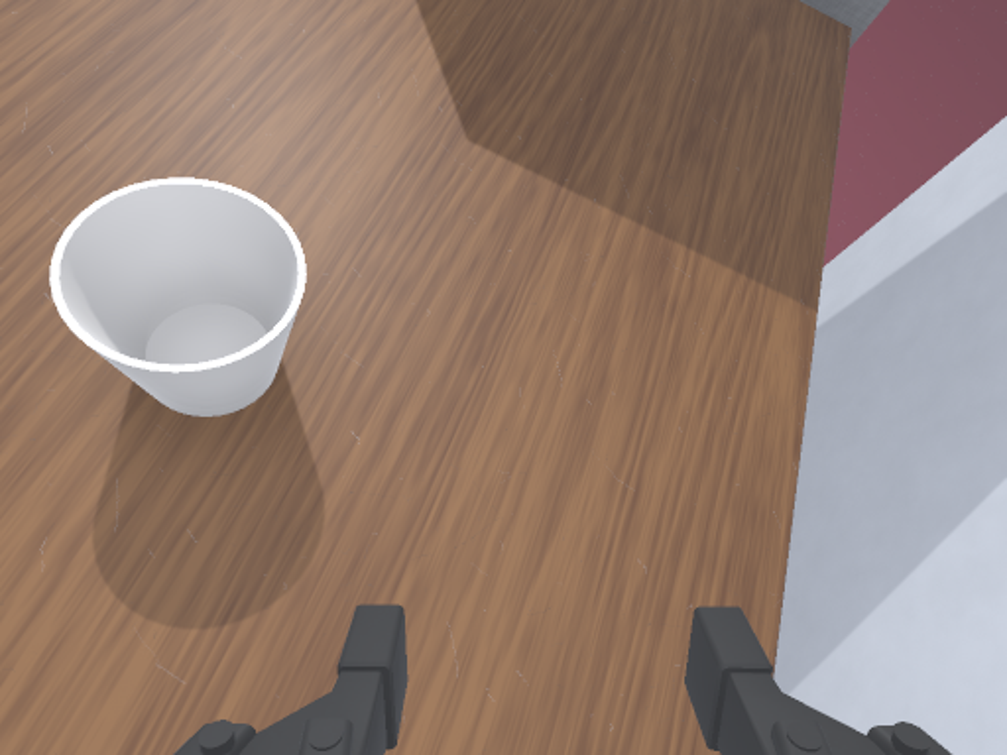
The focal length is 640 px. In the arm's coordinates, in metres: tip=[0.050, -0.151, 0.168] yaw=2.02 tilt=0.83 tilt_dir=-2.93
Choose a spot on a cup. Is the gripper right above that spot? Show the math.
Cup: at (183, 290)
Going straight down, the gripper lands at: (413, 671)
Error right in the image ≈ -0.124 m
Error up in the image ≈ 0.164 m
Image right, in the arm's axes = (cos(yaw), sin(yaw)) = (cos(2.02), sin(2.02)) = (-0.434, 0.901)
Image up, in the arm's axes = (-sin(yaw), cos(yaw)) = (-0.901, -0.434)
Move = error right * image right + error up * image up = -0.124 * (-0.434, 0.901) + 0.164 * (-0.901, -0.434) = (-0.094, -0.183) m
New position = tip + move = (0.050, -0.151) + (-0.094, -0.183) = (-0.044, -0.334) m
Distance to move = sqrt((-0.094)^2 + (-0.183)^2) = 0.206 m
Lined up (within 0.02 m)? 0.206 >= 0.02, so no
